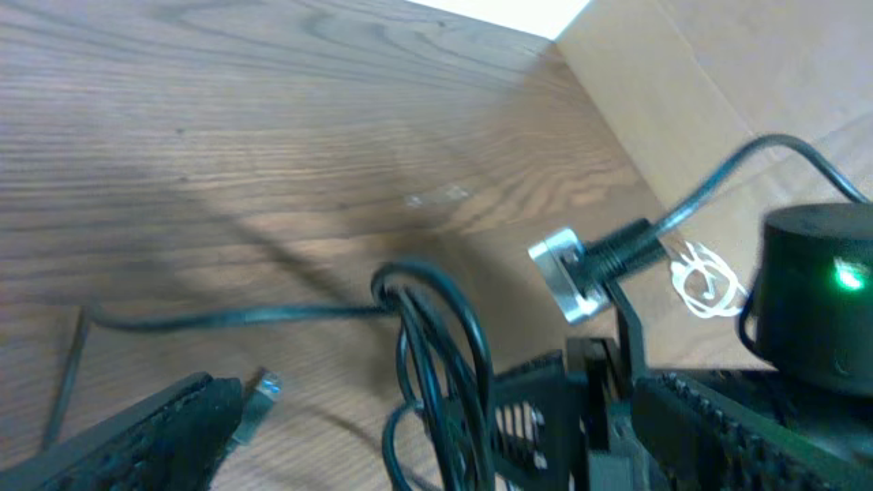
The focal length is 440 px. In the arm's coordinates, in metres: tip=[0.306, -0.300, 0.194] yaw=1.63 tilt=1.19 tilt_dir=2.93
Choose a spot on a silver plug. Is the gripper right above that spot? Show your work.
Silver plug: pixel (566, 277)
Where the gripper would land: below the picture
Error right in the picture: about 0.083 m
Error up in the picture: about 0.076 m
Picture right, in the arm's axes = (cos(yaw), sin(yaw)) = (cos(1.63), sin(1.63)) = (-0.059, 0.998)
Picture up, in the arm's axes = (-sin(yaw), cos(yaw)) = (-0.998, -0.059)
Move = error right * picture right + error up * picture up = 0.083 * (-0.059, 0.998) + 0.076 * (-0.998, -0.059) = (-0.081, 0.078) m
Target = tip + move = (0.306, -0.300) + (-0.081, 0.078) = (0.225, -0.222) m
Length of the move = sqrt((-0.081)^2 + 0.078^2) = 0.112 m
Lined up (within 0.02 m)? 0.112 >= 0.02, so no
